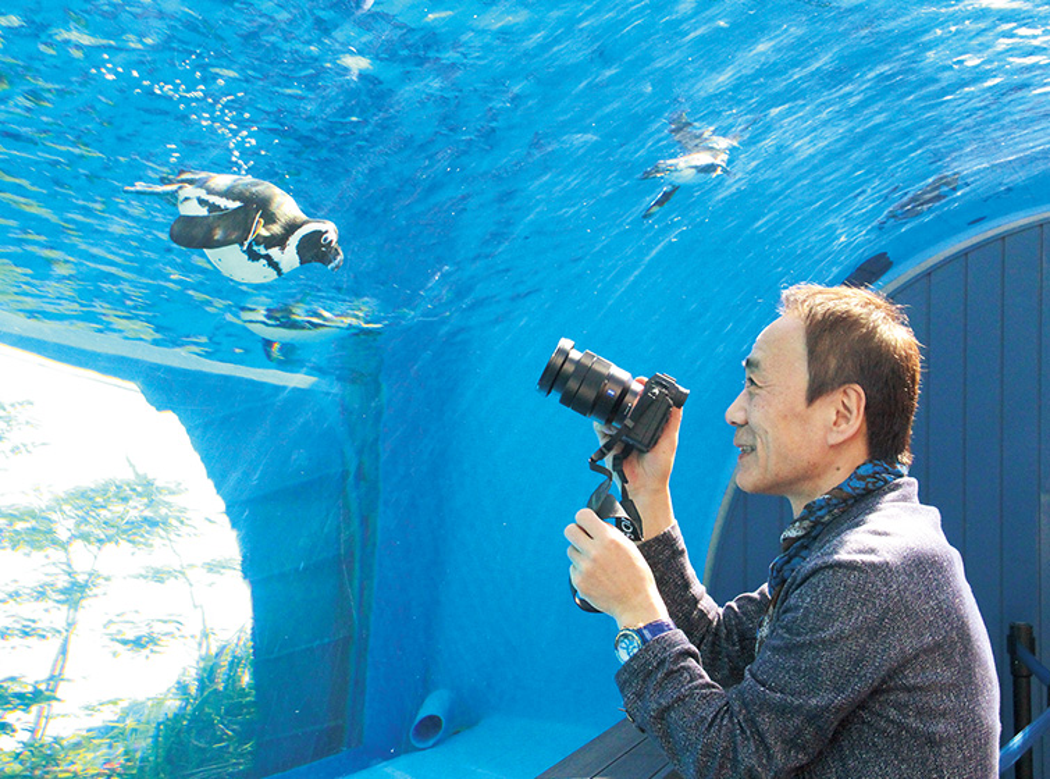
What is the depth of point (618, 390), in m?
1.718
